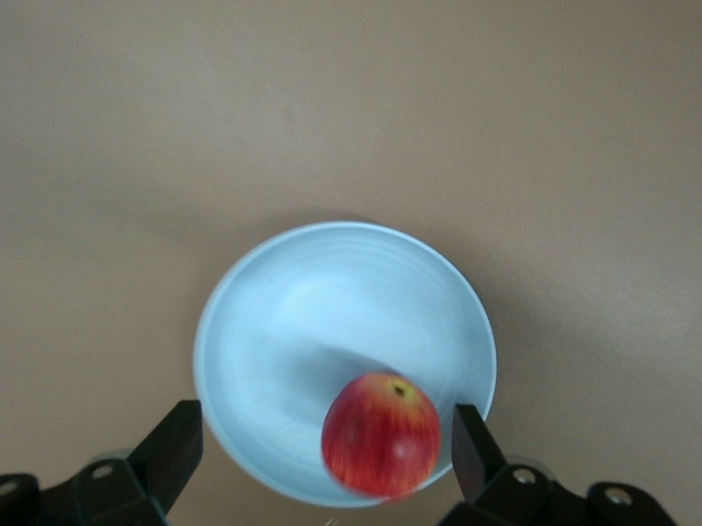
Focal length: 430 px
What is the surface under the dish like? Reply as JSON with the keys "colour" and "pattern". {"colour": "beige-brown", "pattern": "plain"}
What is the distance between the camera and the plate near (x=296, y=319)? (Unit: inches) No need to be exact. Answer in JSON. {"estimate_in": 12}
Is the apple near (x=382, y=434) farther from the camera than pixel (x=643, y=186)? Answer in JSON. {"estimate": false}
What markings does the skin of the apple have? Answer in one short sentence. The apple's red skin has streaks and patches of yellow.
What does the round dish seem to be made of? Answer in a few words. Probably plastic
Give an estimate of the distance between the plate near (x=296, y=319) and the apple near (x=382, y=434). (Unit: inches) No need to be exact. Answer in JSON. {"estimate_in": 4}
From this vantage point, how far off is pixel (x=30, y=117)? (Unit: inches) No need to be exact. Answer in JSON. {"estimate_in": 11}
